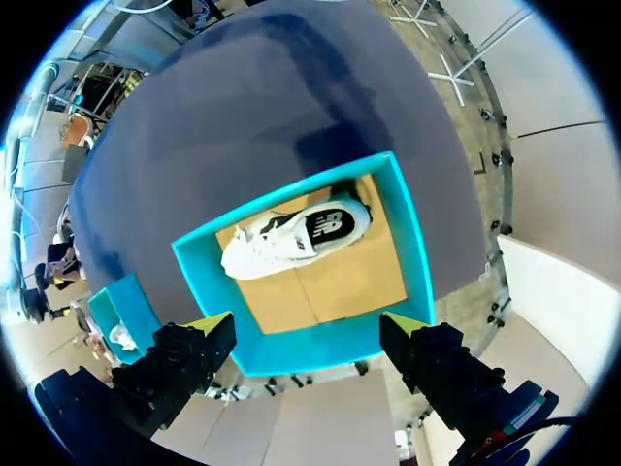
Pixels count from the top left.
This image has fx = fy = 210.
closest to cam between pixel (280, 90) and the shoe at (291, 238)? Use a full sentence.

Between pixel (280, 90) and the shoe at (291, 238), the one that comes first in depth is the shoe at (291, 238).

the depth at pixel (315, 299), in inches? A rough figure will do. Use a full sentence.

Along the camera's viewing axis, pixel (315, 299) is 17 inches out.

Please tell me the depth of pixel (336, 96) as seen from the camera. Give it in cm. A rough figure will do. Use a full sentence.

The range from the camera to pixel (336, 96) is 35 centimetres.

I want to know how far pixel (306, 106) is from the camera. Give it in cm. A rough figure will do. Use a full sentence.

In camera coordinates, pixel (306, 106) has a depth of 36 centimetres.

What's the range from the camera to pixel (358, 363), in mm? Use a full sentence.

From the viewpoint of this photo, pixel (358, 363) is 1261 millimetres away.

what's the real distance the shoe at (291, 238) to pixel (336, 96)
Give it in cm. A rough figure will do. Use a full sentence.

The direct distance between the shoe at (291, 238) and pixel (336, 96) works out to 31 centimetres.

